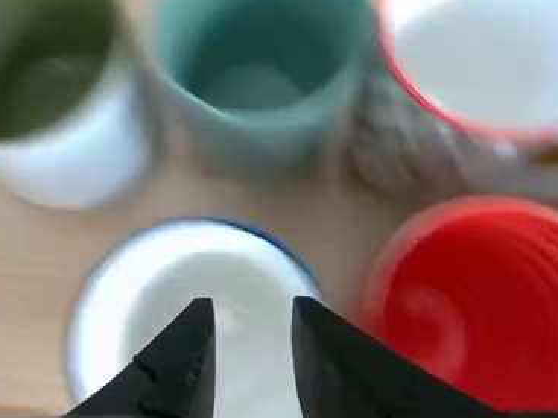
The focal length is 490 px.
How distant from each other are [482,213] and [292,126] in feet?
0.239

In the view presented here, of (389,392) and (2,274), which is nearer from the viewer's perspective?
(389,392)

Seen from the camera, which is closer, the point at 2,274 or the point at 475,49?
the point at 475,49

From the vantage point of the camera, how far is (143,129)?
0.238 meters

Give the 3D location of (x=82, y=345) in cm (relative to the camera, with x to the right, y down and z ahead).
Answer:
(-6.0, 4.2, 14.3)

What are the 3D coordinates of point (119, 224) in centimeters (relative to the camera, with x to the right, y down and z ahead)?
(-8.8, 0.8, 26.4)

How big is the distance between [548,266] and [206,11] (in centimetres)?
17.0

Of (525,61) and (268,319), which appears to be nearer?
(268,319)

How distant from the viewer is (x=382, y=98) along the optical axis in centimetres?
19.4

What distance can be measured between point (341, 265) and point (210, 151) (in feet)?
0.300

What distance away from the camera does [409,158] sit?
21.7 centimetres

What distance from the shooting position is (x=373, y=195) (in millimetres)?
281

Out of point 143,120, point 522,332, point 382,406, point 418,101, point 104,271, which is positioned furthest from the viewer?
point 143,120

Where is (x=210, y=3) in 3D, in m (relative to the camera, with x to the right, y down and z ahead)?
(-0.031, -0.091, 0.222)

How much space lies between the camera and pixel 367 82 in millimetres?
197

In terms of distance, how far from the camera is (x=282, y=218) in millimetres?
273

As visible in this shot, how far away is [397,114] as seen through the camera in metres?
0.192

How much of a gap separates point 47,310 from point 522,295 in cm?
22.2

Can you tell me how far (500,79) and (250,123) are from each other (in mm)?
88

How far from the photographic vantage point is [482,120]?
18.0 centimetres

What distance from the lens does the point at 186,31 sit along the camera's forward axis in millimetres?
218

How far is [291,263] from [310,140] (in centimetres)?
8.2

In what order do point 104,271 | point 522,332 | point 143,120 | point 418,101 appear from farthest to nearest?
point 143,120, point 522,332, point 418,101, point 104,271
